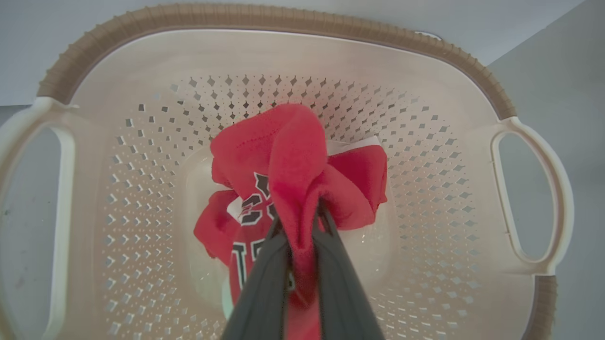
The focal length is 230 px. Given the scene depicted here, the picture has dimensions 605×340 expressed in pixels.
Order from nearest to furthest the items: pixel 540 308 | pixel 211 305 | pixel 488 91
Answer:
pixel 540 308 → pixel 488 91 → pixel 211 305

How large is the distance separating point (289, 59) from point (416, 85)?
0.106 m

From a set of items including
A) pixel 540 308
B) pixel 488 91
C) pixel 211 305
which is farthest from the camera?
pixel 211 305

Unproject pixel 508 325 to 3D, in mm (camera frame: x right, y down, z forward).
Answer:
(134, 100, 138)

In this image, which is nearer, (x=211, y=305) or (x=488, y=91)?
(x=488, y=91)

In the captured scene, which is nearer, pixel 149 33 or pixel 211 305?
pixel 149 33

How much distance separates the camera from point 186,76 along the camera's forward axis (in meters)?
0.177

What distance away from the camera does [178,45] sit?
151 mm

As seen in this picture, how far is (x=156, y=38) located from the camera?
0.142m

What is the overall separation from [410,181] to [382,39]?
132 mm

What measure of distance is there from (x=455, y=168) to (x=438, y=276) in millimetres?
93

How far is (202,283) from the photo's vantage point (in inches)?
8.78

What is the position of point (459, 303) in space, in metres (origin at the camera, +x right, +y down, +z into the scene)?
(0.121, 0.103, 0.169)

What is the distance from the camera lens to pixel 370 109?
23.0 centimetres

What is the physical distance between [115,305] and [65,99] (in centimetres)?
13.9

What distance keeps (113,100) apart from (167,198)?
101 mm

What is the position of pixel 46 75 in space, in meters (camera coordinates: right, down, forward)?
(-0.131, -0.049, 0.113)

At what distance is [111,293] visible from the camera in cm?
15.4

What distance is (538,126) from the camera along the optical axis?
44.3cm

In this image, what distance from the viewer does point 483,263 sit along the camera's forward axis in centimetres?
16.3

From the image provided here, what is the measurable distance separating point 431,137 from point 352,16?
0.393 feet

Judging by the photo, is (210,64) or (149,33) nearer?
(149,33)

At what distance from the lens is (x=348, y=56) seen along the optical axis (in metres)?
0.181
